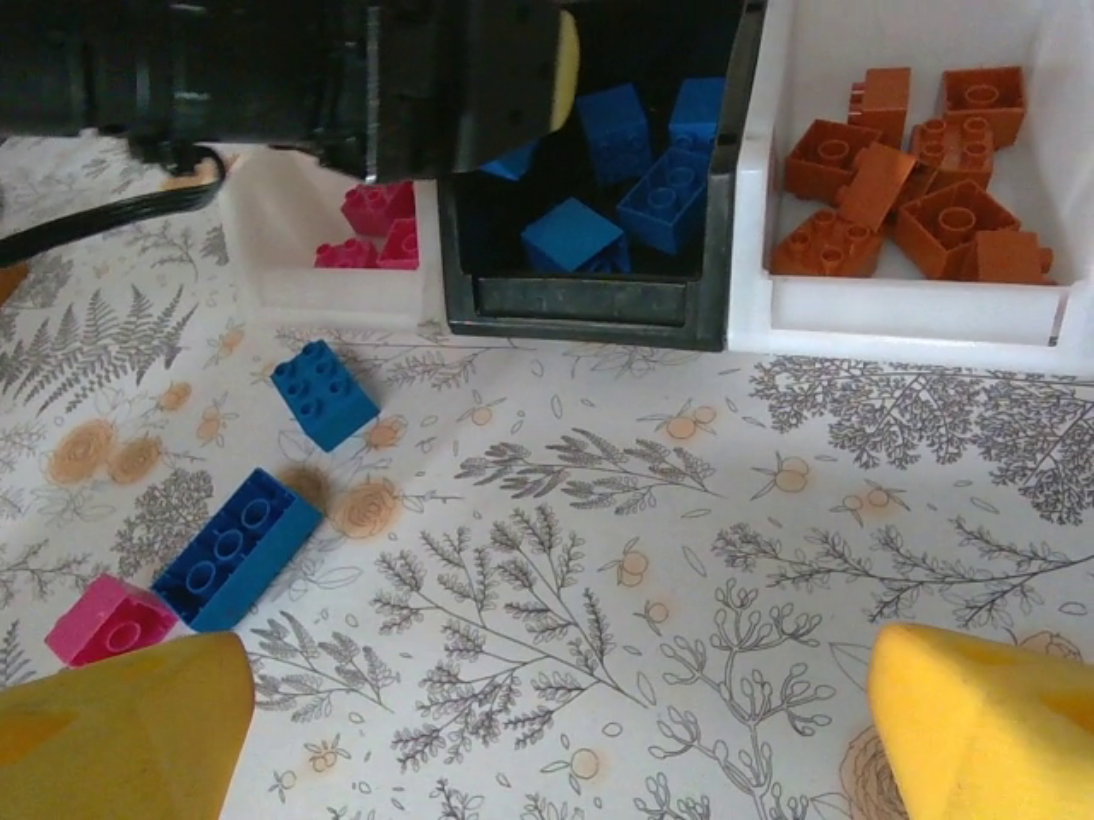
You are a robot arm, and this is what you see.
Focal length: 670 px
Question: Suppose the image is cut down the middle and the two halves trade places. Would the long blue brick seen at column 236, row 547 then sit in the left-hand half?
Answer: No.

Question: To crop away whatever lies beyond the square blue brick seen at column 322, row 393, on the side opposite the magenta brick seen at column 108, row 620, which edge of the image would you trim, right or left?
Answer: Right.

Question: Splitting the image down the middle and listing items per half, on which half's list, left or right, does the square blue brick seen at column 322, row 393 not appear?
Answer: Right.

